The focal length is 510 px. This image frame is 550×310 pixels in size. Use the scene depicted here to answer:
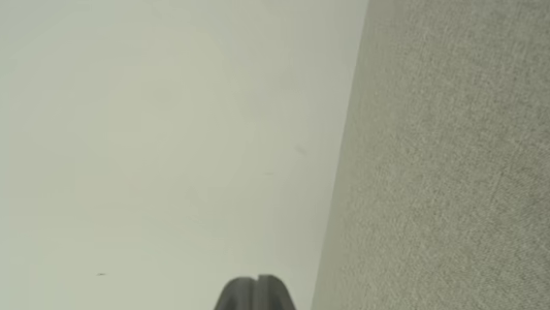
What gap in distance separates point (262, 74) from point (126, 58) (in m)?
0.150

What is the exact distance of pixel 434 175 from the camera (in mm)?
266

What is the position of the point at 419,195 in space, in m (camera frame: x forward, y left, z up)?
(0.282, -0.080, -0.022)

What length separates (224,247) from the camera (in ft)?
2.136

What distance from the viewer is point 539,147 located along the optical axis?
0.193m

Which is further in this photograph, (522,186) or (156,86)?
(156,86)

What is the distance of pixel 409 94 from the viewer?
321 mm

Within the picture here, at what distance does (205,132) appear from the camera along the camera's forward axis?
2.033ft

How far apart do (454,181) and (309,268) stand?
44.0 cm

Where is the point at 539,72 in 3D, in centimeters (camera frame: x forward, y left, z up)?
(20.2, -9.9, 3.0)

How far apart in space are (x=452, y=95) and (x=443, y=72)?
0.019m

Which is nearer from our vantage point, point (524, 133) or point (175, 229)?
point (524, 133)

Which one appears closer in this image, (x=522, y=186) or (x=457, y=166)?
(x=522, y=186)

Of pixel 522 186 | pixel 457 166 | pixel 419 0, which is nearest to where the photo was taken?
pixel 522 186

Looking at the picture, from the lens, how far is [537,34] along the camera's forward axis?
20.8cm

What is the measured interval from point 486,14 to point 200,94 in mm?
403

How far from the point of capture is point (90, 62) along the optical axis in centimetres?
58.4

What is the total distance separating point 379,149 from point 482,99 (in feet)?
0.408

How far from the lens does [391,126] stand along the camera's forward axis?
1.131 ft

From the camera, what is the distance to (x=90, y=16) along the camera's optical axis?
57.7 centimetres

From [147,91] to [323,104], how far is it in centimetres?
20.1

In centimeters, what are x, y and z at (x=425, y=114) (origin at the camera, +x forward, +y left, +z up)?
(29.4, -8.4, 2.1)

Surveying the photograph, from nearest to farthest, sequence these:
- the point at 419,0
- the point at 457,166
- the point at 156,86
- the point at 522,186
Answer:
the point at 522,186 → the point at 457,166 → the point at 419,0 → the point at 156,86
